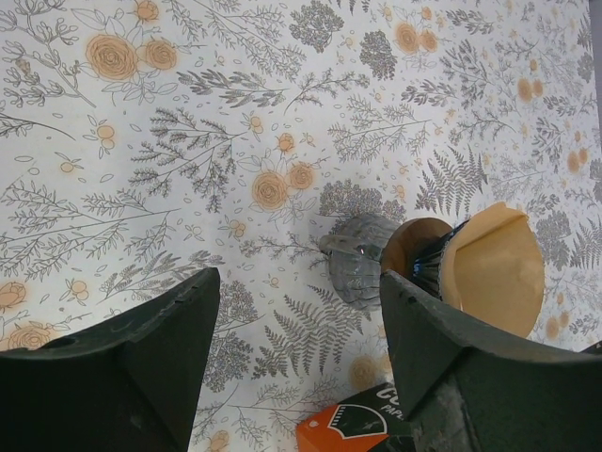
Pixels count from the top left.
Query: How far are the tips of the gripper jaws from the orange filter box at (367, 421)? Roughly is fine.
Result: 11 inches
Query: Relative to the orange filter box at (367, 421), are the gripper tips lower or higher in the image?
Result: Higher
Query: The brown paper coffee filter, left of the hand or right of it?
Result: Right
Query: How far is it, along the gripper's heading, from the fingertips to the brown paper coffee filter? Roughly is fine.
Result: 4 inches
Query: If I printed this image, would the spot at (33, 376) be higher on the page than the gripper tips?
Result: No
